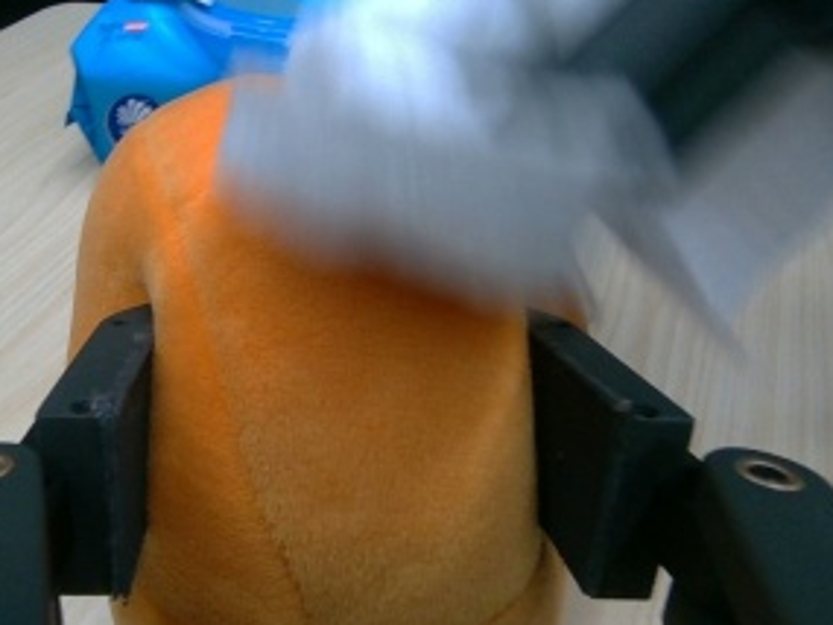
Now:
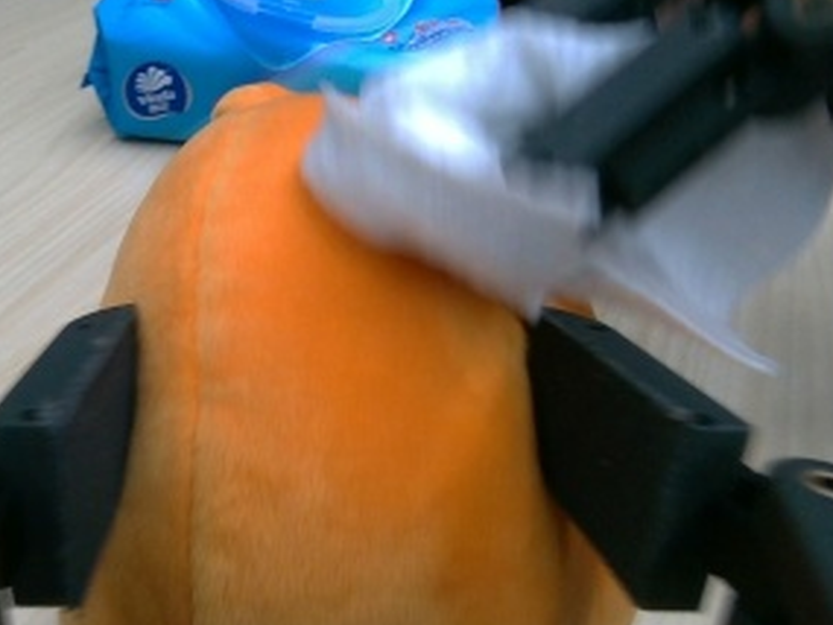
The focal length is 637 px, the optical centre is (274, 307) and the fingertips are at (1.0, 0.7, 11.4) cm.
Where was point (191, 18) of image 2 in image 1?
[166, 48]
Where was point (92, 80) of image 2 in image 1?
[74, 117]
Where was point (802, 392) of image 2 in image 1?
[819, 388]
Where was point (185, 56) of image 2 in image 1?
[162, 86]
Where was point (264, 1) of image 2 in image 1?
[238, 24]
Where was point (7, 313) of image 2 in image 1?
out of view
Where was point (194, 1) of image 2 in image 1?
[168, 31]
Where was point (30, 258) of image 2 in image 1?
[21, 300]
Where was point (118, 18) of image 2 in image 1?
[95, 55]
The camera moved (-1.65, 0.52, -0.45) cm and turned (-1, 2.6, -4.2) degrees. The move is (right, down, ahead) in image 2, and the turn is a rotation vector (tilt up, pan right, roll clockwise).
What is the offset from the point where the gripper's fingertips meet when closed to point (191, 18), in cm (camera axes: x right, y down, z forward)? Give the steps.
Match in image 1: (166, 48)
Lens distortion: small
Corrected for the turn = (166, 48) rotated by (1, -2.6, 4.2) degrees = (155, 24)
Disparity in x = 155 - 191 = -36 px
Pixels from centre = 155 - 274 = -119 px
Depth = (focal length * move right - pixels from centre * move ahead) / disparity = (637 * (-1.65) - (-119) * (-0.45)) / (-36) = (-1051.05 - 53.55) / (-36) = -1104.6 / (-36) = 30.7 cm
Right of the camera = (x - centre x) * depth / focal length = (191 - 274) * 30.7 / 637 = -4.0 cm
Down from the camera = (y - centre y) * depth / focal length = (18 - 307) * 30.7 / 637 = -13.9 cm
From the fingertips = (right, down, depth) - fingertips = (-4.0, -13.9, 30.7) - (1.0, 0.7, 11.4) = (-5.0, -14.6, 19.3) cm
Would closing now pinch that exact spot? no
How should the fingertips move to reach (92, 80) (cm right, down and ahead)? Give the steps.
Match in image 1: (74, 117)
Lens distortion: small
Corrected for the turn = (74, 117) rotated by (1, -2.6, 4.2) degrees = (56, 86)
Disparity in x = 56 - 92 = -36 px
Pixels from centre = 56 - 274 = -218 px
Depth = (focal length * move right - pixels from centre * move ahead) / disparity = (637 * (-1.65) - (-218) * (-0.45)) / (-36) = (-1051.05 - 98.1) / (-36) = -1149.15 / (-36) = 31.9 cm
Right of the camera: about -9.2 cm
Down from the camera: about -11.5 cm
From the fingertips = (right, down, depth) - fingertips = (-9.2, -11.5, 31.9) - (1.0, 0.7, 11.4) = (-10.2, -12.2, 20.5) cm
Would closing now pinch that exact spot? no
